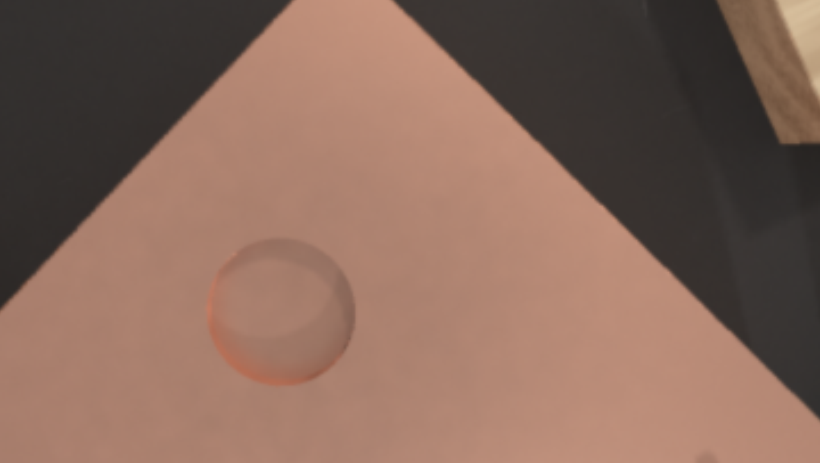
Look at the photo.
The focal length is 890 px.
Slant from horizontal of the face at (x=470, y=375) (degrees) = 0°
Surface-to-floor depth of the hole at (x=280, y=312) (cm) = 0.6 centimetres
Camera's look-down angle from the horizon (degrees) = 85°
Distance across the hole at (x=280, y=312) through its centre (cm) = 3.3 centimetres
